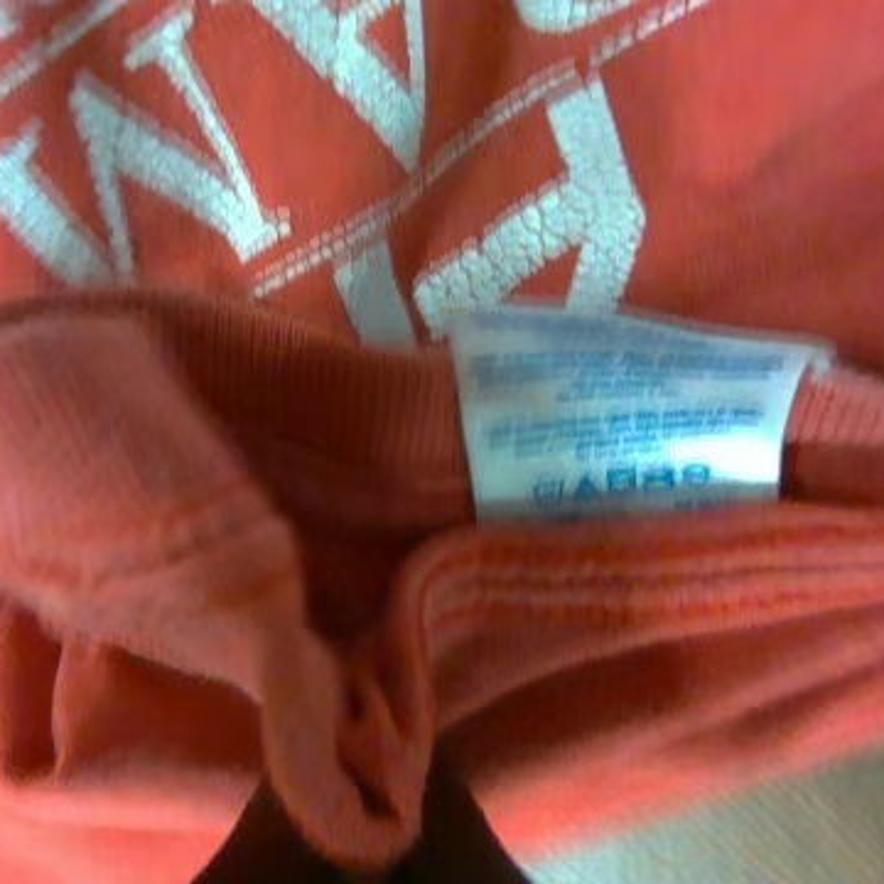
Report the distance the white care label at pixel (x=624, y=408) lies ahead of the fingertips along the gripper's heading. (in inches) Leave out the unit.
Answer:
1.5
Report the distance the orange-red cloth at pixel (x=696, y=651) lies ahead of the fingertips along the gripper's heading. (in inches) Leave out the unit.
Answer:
1.1
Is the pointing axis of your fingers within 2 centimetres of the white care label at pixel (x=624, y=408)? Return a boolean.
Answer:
false
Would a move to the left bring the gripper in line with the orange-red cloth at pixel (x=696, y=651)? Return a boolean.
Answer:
false
